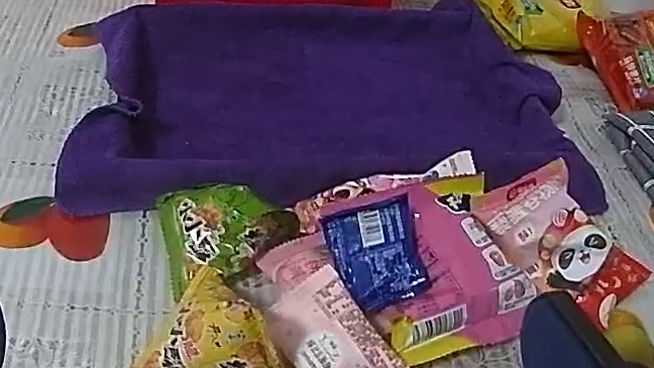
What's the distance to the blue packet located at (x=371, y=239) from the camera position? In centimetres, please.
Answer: 34 centimetres
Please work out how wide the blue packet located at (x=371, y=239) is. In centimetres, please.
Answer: 5 centimetres
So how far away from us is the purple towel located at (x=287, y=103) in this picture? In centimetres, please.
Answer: 49 centimetres
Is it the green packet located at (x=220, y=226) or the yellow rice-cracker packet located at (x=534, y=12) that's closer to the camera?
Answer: the green packet
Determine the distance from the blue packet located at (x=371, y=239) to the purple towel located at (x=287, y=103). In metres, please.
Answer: 0.18 metres
